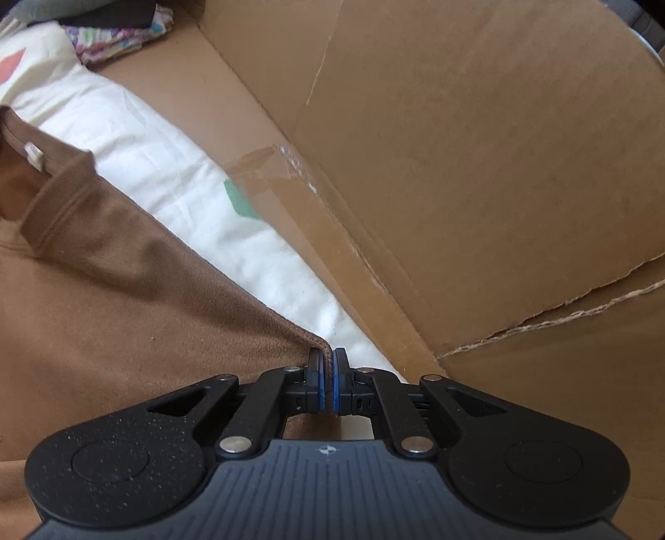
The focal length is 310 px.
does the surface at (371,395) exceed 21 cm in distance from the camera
No

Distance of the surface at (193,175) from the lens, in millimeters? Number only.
197

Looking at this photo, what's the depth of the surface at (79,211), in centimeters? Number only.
13.1

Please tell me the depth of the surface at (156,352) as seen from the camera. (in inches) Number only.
5.3

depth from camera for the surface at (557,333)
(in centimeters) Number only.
11.2

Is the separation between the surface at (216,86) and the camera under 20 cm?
No

